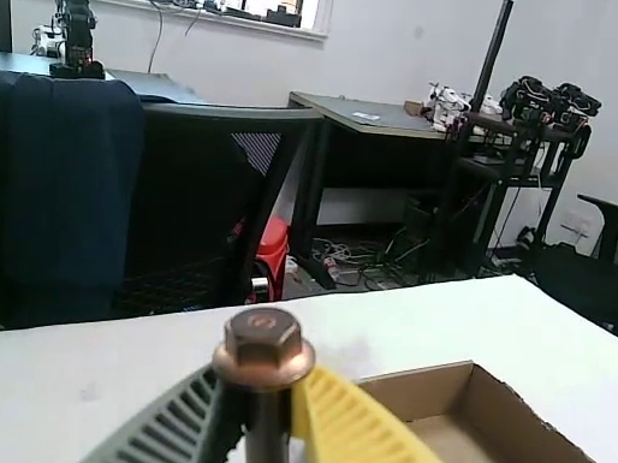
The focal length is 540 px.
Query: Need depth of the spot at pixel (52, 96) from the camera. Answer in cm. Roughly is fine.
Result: 45 cm
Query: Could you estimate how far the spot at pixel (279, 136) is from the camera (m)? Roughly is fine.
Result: 0.68 m
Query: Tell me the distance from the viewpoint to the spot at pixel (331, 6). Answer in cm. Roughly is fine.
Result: 240 cm
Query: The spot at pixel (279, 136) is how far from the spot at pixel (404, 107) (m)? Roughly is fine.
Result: 2.05 m
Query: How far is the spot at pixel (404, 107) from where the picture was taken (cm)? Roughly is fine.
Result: 261 cm
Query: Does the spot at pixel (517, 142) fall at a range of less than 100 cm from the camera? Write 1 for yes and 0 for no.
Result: 0
